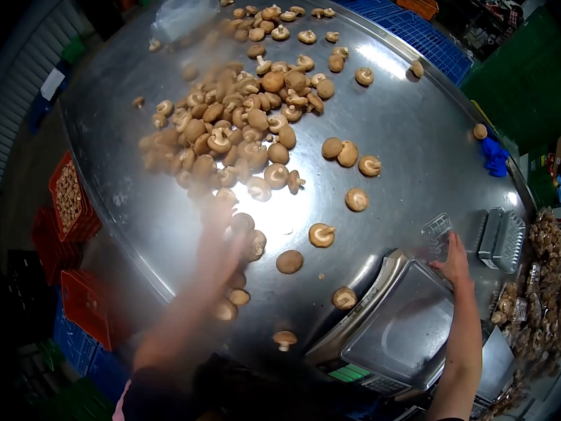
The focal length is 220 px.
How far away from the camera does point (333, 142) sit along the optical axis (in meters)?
0.456

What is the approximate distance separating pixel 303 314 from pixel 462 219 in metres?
0.544

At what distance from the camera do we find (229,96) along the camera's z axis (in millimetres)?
438

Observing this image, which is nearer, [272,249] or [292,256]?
[292,256]

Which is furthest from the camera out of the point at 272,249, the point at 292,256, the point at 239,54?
the point at 239,54

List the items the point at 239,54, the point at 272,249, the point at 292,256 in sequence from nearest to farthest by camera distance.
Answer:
the point at 292,256, the point at 272,249, the point at 239,54

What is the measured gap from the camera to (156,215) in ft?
1.566

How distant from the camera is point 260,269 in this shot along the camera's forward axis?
0.468 meters

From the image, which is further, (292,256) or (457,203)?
(457,203)

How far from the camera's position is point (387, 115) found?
1.657 feet

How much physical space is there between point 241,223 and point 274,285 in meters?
0.155

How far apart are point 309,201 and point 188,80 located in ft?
1.621

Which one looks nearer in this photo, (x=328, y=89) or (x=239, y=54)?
(x=328, y=89)

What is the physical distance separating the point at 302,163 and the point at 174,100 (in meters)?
0.407

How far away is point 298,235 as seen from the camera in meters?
0.478

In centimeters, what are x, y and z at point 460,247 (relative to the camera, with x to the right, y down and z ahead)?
(44.4, 9.7, 39.4)

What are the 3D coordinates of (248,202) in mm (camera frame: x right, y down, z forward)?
(-74, -19, 497)

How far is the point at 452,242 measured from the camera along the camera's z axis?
0.414m

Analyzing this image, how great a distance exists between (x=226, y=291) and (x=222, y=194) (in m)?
0.212

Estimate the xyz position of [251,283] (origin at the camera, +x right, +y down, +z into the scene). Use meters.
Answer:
(-0.066, 0.163, 0.466)

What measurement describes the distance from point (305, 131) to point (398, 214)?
311 mm

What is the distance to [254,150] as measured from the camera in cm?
45.6

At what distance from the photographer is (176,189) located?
1.550ft
